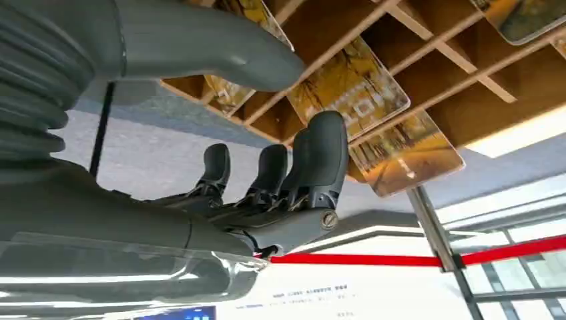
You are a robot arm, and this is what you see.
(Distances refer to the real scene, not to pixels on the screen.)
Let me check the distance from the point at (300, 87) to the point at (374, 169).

7.3 cm

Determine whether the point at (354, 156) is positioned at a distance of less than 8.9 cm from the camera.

No

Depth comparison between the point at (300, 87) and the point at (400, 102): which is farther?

The point at (300, 87)

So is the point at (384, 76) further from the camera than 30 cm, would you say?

No

